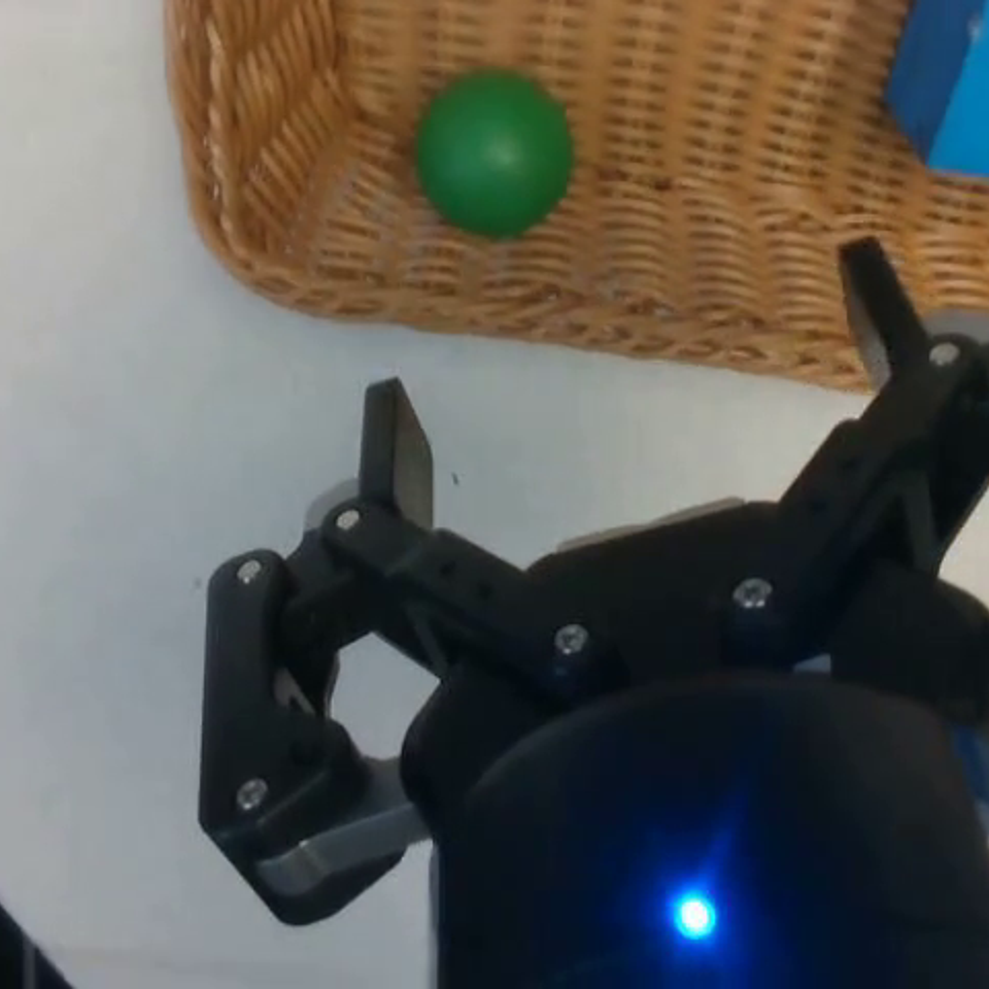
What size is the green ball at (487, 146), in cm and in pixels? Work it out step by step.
Physical span ≈ 4.3 cm
Endpoints: (437, 96), (550, 209)
Span in pixels = sqrt((550 - 437)^2 + (209 - 96)^2) = 160 px
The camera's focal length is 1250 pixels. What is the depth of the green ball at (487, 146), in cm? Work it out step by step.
Depth = focal length * physical span / span in pixels = 1250 * 4.3 / 160 = 33.6 cm
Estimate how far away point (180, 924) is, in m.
0.623
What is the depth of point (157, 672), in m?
0.515
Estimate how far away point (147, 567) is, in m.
0.481
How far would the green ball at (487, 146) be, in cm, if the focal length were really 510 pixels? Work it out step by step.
Depth = focal length * physical span / span in pixels = 510 * 4.3 / 160 = 13.7 cm
